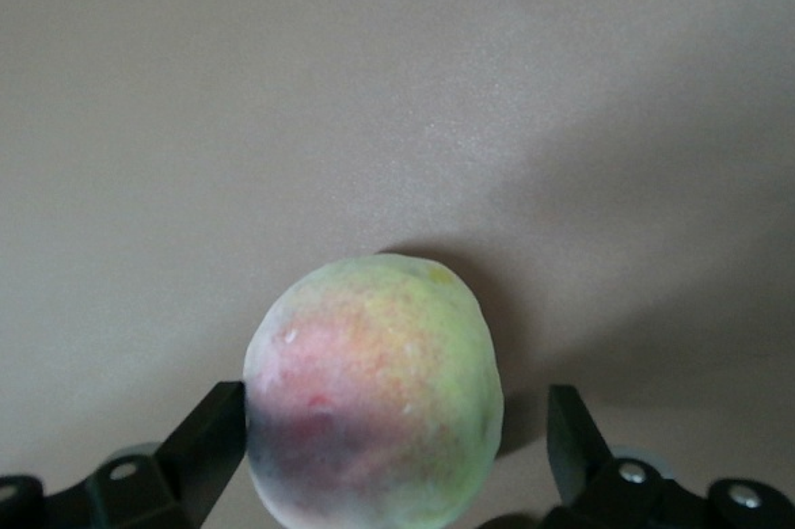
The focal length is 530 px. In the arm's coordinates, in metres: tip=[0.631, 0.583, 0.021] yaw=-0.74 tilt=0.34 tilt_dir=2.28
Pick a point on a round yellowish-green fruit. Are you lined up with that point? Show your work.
Round yellowish-green fruit: at (375, 396)
Spot straight below the gripper: (403, 396)
Error right in the image: about 0.007 m, ignoring height (the point only appears left of the landing spot because of the viewpoint)
Error up in the image: about 0.016 m
Image right, in the arm's axes = (cos(yaw), sin(yaw)) = (cos(-0.74), sin(-0.74)) = (0.738, -0.674)
Image up, in the arm's axes = (-sin(yaw), cos(yaw)) = (0.674, 0.738)
Move = error right * image right + error up * image up = 0.007 * (0.738, -0.674) + 0.016 * (0.674, 0.738) = (0.016, 0.007) m
Goal = tip + move = (0.631, 0.583) + (0.016, 0.007) = (0.647, 0.590) m
Distance to move = sqrt(0.016^2 + 0.007^2) = 0.017 m
Lined up (within 0.02 m)? 0.017 < 0.02, so yes
